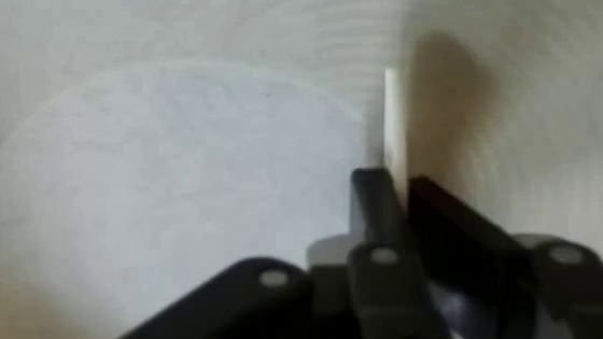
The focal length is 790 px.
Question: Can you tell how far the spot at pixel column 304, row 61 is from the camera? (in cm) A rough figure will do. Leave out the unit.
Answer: 16

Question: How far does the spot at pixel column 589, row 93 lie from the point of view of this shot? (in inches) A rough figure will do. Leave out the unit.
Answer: 6

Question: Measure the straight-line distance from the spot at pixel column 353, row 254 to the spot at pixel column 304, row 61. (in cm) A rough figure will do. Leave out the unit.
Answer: 5

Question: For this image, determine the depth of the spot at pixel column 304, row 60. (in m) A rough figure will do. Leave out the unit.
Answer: 0.16

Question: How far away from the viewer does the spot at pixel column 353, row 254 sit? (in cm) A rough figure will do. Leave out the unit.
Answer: 13

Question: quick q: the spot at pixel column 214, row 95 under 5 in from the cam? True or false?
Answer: false

